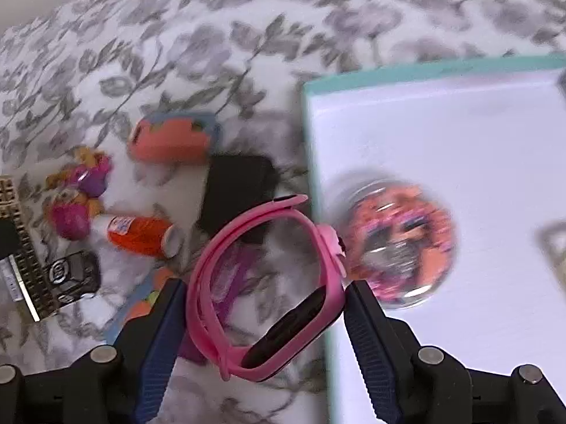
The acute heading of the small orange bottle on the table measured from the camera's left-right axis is 12 deg.
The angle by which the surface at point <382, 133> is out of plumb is 90 deg.
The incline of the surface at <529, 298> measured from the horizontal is 0 deg.
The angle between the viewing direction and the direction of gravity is 24 deg.
